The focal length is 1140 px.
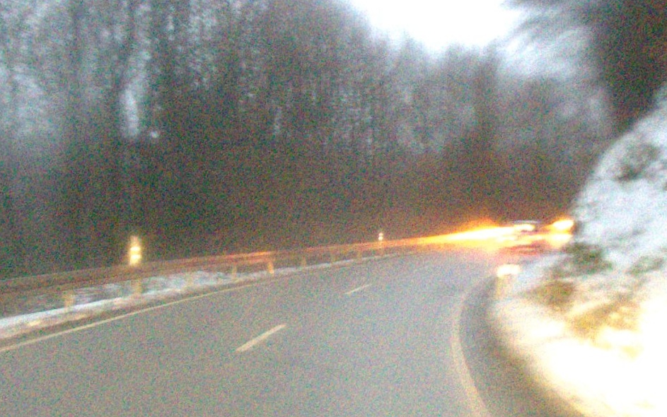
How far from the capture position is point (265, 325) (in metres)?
17.5

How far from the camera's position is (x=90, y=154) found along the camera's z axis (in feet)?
109

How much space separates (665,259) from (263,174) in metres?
38.0

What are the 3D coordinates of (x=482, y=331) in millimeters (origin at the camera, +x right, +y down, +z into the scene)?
(2282, 1805, 17465)

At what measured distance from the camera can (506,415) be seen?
32.7 feet

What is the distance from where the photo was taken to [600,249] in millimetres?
15291

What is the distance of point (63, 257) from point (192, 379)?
74.6 ft

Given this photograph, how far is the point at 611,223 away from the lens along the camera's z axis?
15089mm

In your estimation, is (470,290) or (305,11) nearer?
(470,290)

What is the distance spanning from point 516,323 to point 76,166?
19.6m

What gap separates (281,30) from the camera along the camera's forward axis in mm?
39468

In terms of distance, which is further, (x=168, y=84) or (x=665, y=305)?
(x=168, y=84)

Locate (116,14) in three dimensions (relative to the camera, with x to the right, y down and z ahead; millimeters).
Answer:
(-6969, -5940, 36780)

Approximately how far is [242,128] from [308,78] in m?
3.65

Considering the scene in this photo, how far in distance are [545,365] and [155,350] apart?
195 inches

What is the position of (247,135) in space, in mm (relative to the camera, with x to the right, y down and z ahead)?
(-3897, -3150, 51529)

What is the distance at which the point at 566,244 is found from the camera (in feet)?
61.8

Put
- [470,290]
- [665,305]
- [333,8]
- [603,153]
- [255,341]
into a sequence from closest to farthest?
[665,305] < [255,341] < [603,153] < [470,290] < [333,8]

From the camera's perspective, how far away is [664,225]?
1247 centimetres

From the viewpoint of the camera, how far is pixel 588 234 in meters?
16.6

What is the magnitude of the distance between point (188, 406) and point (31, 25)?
1996 centimetres

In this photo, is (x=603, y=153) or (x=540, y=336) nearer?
(x=540, y=336)

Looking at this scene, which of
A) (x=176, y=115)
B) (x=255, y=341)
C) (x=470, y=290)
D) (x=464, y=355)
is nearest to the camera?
(x=464, y=355)
